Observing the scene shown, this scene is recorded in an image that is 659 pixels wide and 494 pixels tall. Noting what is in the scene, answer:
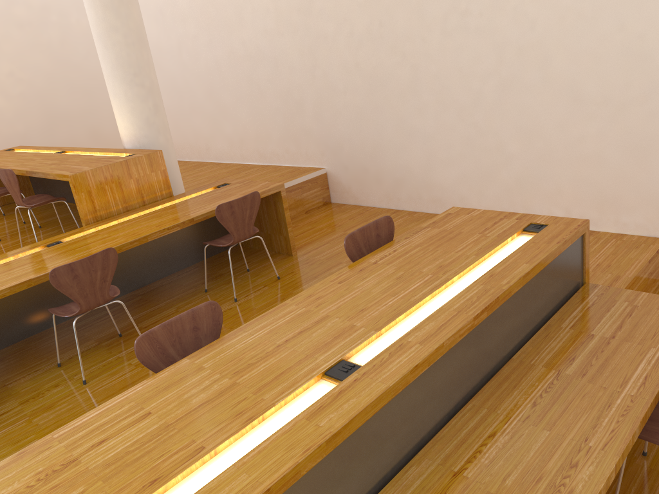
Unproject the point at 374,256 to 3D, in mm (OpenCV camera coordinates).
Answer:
(214, 45, 2729)

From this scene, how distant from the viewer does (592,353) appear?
2.25 metres

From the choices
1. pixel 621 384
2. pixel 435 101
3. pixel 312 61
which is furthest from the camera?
pixel 312 61

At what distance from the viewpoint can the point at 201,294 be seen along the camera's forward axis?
4183 mm

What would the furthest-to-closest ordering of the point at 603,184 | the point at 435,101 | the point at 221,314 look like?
the point at 435,101
the point at 603,184
the point at 221,314

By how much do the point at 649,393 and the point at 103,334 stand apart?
126 inches

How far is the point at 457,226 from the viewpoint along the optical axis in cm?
295

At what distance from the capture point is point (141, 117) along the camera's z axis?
15.9ft

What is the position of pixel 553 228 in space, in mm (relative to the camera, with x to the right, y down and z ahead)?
(1067, -91, 2723)

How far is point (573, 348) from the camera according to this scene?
90.8 inches

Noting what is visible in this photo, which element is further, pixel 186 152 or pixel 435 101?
pixel 186 152

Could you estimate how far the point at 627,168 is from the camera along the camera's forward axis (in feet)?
12.8

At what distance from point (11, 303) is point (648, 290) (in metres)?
4.20

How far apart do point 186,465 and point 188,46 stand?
242 inches

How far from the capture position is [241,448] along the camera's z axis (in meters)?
1.59

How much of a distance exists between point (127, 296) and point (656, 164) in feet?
12.7

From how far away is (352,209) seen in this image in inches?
222

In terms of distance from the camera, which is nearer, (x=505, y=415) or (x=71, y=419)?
(x=505, y=415)

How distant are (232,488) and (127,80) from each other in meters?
4.13

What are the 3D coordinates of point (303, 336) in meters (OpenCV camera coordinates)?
(-0.10, 0.33, 2.09)

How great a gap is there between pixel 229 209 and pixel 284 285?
2.28 ft

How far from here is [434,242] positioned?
2786 millimetres

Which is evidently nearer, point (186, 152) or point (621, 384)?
point (621, 384)
